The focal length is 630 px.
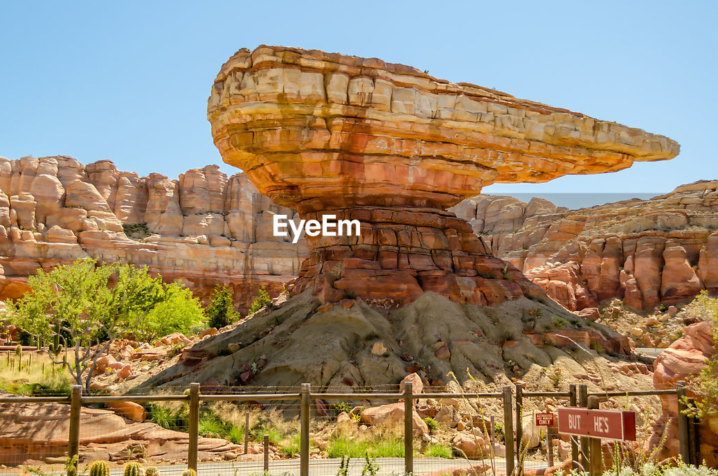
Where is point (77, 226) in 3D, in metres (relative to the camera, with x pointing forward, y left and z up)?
(61.62, 26.88, 1.09)

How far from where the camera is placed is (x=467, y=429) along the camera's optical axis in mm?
14081

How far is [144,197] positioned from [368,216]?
57.0 metres

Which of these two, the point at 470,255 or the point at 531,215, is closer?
the point at 470,255

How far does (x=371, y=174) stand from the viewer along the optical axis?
20.1m

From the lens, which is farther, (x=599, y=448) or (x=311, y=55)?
(x=311, y=55)

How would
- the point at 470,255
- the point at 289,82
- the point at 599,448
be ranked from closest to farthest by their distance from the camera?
the point at 599,448, the point at 289,82, the point at 470,255

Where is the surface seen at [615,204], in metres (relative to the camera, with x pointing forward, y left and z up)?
(52.08, -21.44, 2.84)

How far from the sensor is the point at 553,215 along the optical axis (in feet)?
188

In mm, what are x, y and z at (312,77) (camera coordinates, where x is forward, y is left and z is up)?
(18432, 1347, 4689)

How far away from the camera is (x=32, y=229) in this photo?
2255 inches

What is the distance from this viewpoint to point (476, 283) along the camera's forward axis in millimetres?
20736

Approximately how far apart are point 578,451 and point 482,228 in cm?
6372

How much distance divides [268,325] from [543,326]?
8.47 meters

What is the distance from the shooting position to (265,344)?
713 inches

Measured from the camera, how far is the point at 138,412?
1368 cm

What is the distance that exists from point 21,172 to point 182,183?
652 inches

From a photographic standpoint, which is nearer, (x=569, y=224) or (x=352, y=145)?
(x=352, y=145)

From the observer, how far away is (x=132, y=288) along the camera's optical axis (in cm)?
1952

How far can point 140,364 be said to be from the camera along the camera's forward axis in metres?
23.4

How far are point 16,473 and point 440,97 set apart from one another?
1494 centimetres

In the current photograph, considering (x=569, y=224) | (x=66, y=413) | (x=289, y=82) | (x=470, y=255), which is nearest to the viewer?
(x=66, y=413)

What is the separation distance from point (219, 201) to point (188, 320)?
37.5 m
